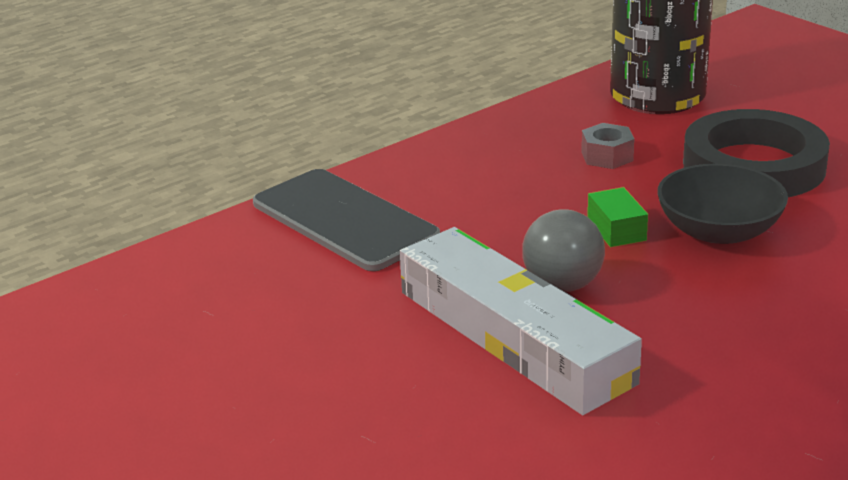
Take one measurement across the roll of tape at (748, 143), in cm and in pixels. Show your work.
Real size ~ 11.4 cm
Edge pixels: (688, 127), (826, 165)
Size in the image = sqrt((826 - 688)**2 + (165 - 127)**2) = 143 px
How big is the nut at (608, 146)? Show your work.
Real size ~ 4.1 cm
Edge pixels: (582, 146), (633, 146)
Size in the image = 633 - 582 = 51 px
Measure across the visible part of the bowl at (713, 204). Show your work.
Real size ~ 9.2 cm
Edge pixels: (660, 204), (786, 204)
Size in the image = 786 - 660 = 126 px
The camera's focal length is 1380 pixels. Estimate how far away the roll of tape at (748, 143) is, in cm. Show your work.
Distance from the camera = focal length * real size / size in the image = 1380 * 11.4 / 143 = 110.0 cm
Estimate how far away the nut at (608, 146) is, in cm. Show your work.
Distance from the camera = focal length * real size / size in the image = 1380 * 4.1 / 51 = 110.9 cm
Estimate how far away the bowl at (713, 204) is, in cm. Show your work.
Distance from the camera = focal length * real size / size in the image = 1380 * 9.2 / 126 = 100.8 cm
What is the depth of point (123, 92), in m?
2.944
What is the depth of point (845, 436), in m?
0.810
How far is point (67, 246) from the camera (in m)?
2.388
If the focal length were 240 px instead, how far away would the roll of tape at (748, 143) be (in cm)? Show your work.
Distance from the camera = focal length * real size / size in the image = 240 * 11.4 / 143 = 19.1 cm
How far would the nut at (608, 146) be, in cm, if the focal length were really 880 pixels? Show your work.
Distance from the camera = focal length * real size / size in the image = 880 * 4.1 / 51 = 70.7 cm
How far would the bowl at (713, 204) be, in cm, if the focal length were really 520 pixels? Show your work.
Distance from the camera = focal length * real size / size in the image = 520 * 9.2 / 126 = 38.0 cm
